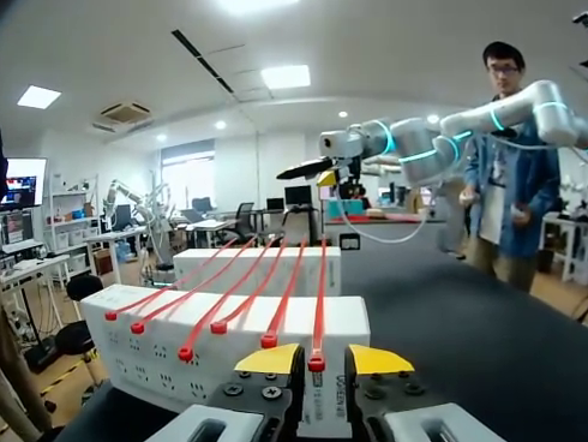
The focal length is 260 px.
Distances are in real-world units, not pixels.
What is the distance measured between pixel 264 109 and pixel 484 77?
11.420 feet

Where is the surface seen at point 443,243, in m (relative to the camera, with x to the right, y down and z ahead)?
(1.359, 0.191, 2.034)

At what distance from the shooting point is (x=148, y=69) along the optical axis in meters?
2.217

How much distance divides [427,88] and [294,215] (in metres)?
3.369

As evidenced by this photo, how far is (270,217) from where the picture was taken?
5366 millimetres

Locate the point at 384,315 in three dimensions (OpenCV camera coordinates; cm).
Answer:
(14.6, 15.4, 37.7)

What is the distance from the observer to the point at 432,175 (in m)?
0.557

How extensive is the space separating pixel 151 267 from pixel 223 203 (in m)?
3.290

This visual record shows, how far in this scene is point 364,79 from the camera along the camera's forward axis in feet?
10.179

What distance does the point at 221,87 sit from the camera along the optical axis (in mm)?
3155

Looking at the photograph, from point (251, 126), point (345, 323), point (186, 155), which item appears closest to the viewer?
point (345, 323)

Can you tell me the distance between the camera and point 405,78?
2918mm

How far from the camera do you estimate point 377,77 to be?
2.984 metres

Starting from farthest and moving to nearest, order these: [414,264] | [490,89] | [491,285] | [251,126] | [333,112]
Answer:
1. [251,126]
2. [333,112]
3. [490,89]
4. [414,264]
5. [491,285]

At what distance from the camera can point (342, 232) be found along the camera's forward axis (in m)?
1.855

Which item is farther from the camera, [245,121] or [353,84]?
[245,121]

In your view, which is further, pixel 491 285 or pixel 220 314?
pixel 491 285

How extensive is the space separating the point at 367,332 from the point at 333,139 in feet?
1.627

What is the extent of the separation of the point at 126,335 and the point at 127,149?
617.8 cm

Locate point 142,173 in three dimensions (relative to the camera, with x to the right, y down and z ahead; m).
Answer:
(-3.719, -1.185, 5.328)

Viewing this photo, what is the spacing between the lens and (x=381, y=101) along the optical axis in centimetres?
367.0

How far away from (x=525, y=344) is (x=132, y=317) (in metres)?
0.446

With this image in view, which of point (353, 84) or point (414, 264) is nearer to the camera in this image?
point (414, 264)
